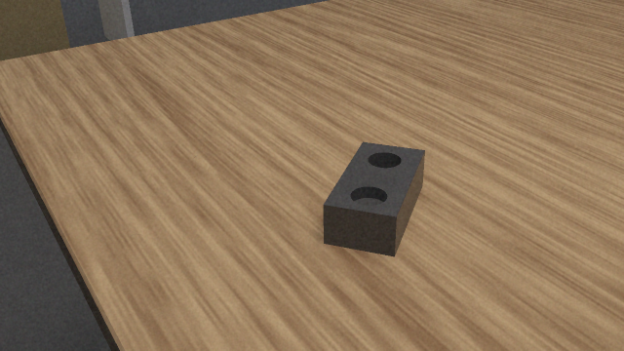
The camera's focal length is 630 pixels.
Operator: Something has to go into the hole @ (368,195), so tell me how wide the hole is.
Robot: 2.4 cm
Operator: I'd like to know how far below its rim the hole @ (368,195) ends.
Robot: 0.9 cm
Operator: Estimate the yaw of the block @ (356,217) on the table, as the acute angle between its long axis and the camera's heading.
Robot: 20 deg
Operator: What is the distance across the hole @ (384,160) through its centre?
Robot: 2.4 cm
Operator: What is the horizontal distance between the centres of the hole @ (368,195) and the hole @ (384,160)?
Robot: 5.2 cm
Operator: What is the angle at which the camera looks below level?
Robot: 29 deg
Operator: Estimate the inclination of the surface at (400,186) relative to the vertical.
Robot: 90 deg
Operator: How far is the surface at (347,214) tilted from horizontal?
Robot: 89 deg
